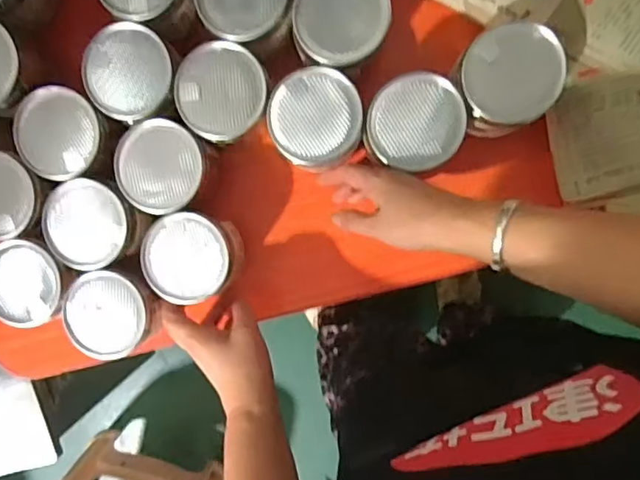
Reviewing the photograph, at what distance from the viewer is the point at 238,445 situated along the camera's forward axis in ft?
1.456

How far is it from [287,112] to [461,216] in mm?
175

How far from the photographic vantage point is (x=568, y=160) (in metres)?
0.526

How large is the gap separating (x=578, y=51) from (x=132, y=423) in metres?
1.271

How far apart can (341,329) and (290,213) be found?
2.247ft

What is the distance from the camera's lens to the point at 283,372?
1.333 meters

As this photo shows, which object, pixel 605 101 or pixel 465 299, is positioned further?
pixel 465 299

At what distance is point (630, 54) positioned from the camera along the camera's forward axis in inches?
20.06

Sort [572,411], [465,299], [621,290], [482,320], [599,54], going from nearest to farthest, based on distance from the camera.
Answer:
[572,411] → [621,290] → [599,54] → [482,320] → [465,299]

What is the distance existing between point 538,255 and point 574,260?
2.2cm

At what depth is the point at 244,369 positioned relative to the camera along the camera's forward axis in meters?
0.471

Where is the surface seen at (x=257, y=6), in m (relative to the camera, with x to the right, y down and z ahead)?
(-0.055, -0.200, 0.492)

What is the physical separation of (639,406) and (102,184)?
431mm

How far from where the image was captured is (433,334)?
1267mm

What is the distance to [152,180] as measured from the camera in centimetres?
49.9

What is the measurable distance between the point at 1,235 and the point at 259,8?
314 millimetres

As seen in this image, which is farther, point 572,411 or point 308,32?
point 308,32

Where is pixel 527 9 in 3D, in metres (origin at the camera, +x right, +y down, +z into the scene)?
(0.176, -0.197, 0.512)

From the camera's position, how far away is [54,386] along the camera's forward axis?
802 millimetres

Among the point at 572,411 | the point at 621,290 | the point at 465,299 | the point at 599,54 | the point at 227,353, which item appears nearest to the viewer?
the point at 572,411

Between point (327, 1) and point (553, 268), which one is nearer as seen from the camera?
point (553, 268)

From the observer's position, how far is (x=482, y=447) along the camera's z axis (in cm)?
30.3

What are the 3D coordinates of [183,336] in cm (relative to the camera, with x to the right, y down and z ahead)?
(-12.6, 8.8, 50.1)
